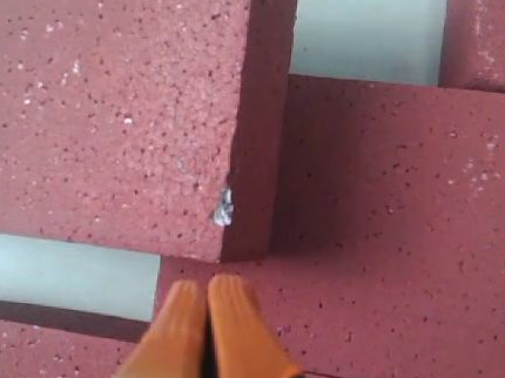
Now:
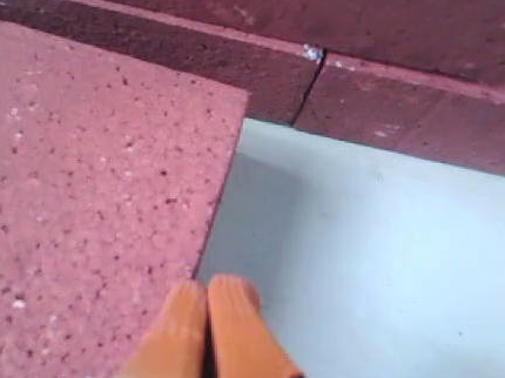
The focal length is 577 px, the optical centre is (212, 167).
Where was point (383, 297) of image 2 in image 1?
out of view
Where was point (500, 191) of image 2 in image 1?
out of view
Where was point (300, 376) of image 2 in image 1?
on the gripper
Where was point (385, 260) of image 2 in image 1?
out of view
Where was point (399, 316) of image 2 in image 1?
out of view
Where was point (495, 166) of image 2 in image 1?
out of view
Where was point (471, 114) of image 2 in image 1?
out of view
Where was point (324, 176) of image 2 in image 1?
out of view
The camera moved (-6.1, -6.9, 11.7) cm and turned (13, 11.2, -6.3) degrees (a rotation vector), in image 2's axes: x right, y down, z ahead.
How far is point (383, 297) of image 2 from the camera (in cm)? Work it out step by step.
In image 1: out of view, so can't triangulate
Depth by eye ≈ 19.4 cm
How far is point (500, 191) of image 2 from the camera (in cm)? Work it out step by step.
In image 1: out of view, so can't triangulate
Depth by eye ≈ 21.0 cm
